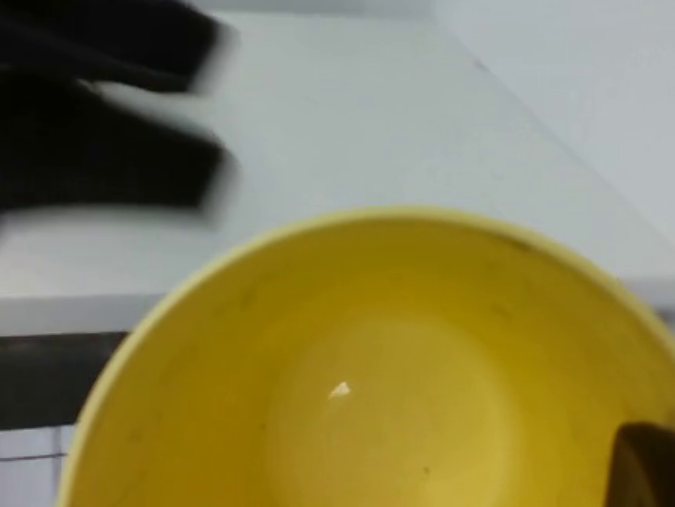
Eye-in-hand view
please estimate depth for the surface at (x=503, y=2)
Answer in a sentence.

It's about 99.9 cm away.

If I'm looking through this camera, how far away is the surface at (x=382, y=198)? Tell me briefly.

Estimated at 79.4 cm.

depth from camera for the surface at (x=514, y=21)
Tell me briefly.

Somewhere near 98.1 cm.

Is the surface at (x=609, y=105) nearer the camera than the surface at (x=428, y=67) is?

Yes

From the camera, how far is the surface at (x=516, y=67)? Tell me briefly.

99.0 cm.

